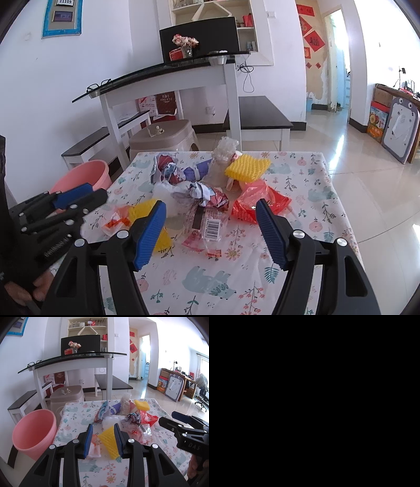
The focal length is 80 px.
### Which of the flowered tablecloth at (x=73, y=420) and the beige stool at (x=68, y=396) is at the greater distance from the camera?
the beige stool

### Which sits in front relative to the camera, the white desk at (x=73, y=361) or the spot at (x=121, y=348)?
the white desk at (x=73, y=361)

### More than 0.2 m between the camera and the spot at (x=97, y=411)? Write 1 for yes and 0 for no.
1

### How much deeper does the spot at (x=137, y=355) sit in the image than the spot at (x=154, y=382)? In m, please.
0.451 m

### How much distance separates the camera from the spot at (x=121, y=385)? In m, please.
0.790 m

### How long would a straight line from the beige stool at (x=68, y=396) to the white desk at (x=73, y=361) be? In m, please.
0.257 m

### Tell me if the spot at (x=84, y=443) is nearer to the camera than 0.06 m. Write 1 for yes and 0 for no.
0

